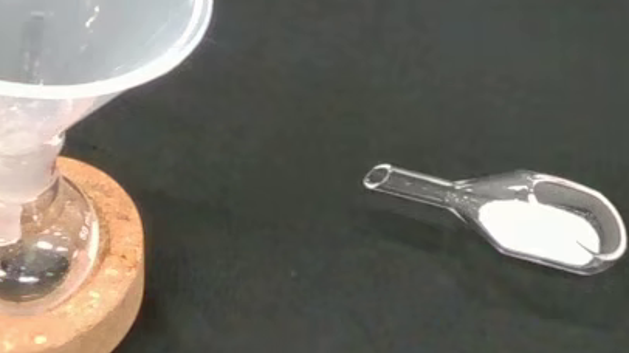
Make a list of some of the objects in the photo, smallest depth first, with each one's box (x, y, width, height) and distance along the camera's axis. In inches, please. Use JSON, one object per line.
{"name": "white powder", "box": [477, 200, 123, 68], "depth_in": 15.1}
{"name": "glass weighing scoop", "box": [364, 164, 263, 112], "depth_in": 15.2}

